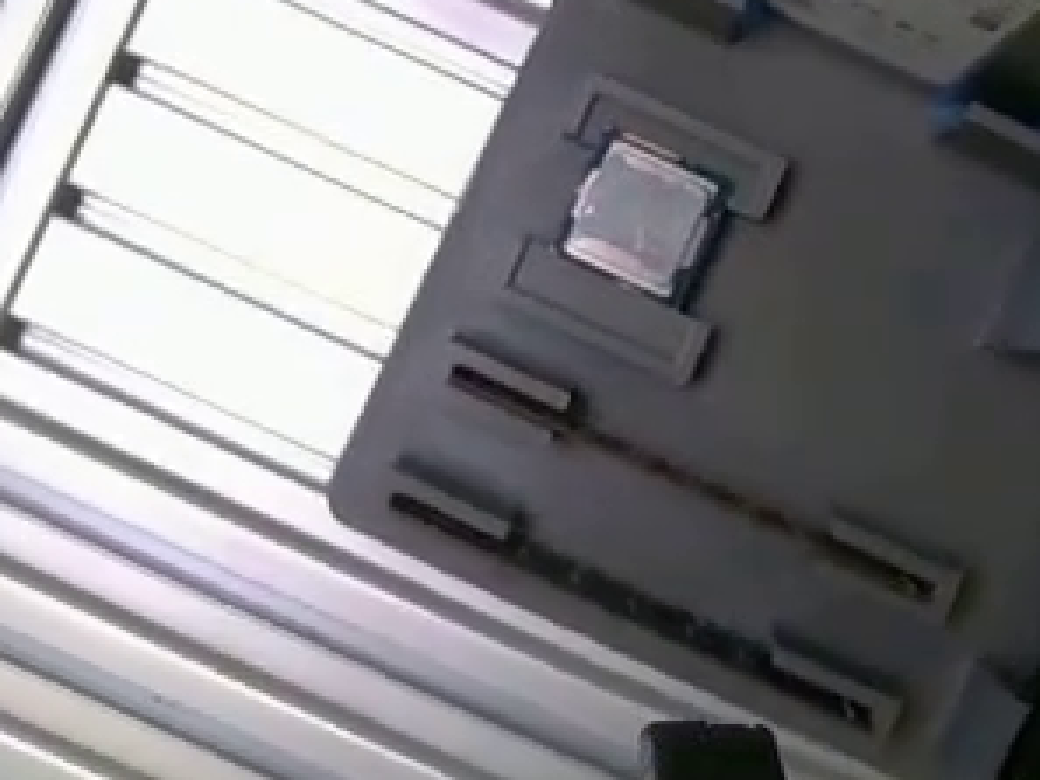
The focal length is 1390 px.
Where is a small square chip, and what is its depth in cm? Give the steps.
Pixel: (646, 211)
Edges: (584, 189), (706, 250)
Size in pixels = sqrt((706 - 584)^2 + (250 - 189)^2) = 136 px
Real size: about 3.5 cm
Distance = focal length * real size / size in pixels = 1390 * 3.5 / 136 = 35.8 cm
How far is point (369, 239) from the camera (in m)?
0.374
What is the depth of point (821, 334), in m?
0.368
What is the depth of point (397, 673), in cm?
37.7
